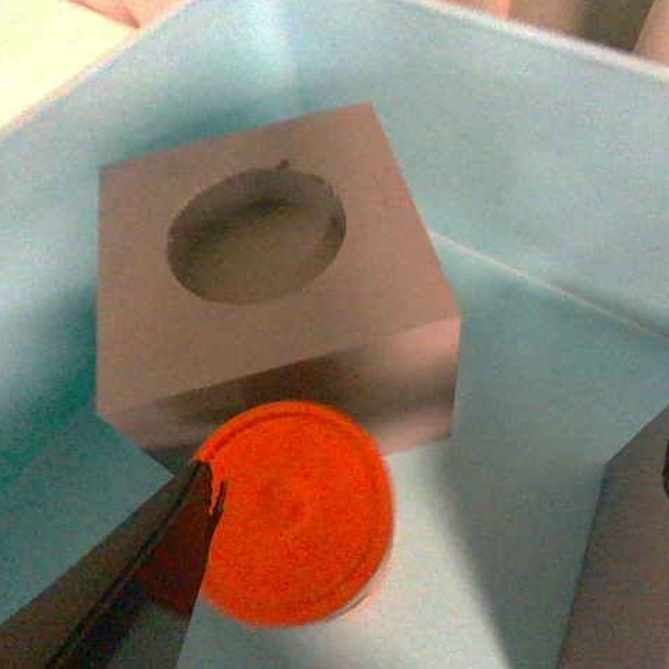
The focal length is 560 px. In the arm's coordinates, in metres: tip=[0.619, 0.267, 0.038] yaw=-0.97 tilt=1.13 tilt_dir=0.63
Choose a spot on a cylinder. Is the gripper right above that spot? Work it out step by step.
Cylinder: at (293, 509)
Where the gripper would land: (409, 585)
Offset right in the picture ≈ -0.025 m
Offset up in the picture ≈ -0.001 m
Picture right, in the arm's axes = (cos(yaw), sin(yaw)) = (cos(-0.97), sin(-0.97)) = (0.565, -0.825)
Picture up, in the arm's axes = (-sin(yaw), cos(yaw)) = (0.825, 0.565)
Move = offset right * picture right + offset up * picture up = -0.025 * (0.565, -0.825) + (-0.001) * (0.825, 0.565) = (-0.015, 0.020) m
New position = tip + move = (0.619, 0.267) + (-0.015, 0.020) = (0.604, 0.287) m
Distance to move = sqrt((-0.015)^2 + 0.020^2) = 0.025 m
Lined up (within 0.02 m)? 0.025 >= 0.02, so no
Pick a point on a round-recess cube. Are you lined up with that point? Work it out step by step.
Round-recess cube: at (272, 290)
Where the gripper would land: (409, 585)
Offset right in the picture ≈ -0.037 m
Offset up in the picture ≈ 0.061 m
Picture right, in the arm's axes = (cos(yaw), sin(yaw)) = (cos(-0.97), sin(-0.97)) = (0.565, -0.825)
Picture up, in the arm's axes = (-sin(yaw), cos(yaw)) = (0.825, 0.565)
Move = offset right * picture right + offset up * picture up = -0.037 * (0.565, -0.825) + 0.061 * (0.825, 0.565) = (0.029, 0.065) m
New position = tip + move = (0.619, 0.267) + (0.029, 0.065) = (0.648, 0.332) m
Distance to move = sqrt(0.029^2 + 0.065^2) = 0.071 m
Lined up (within 0.02 m)? 0.071 >= 0.02, so no
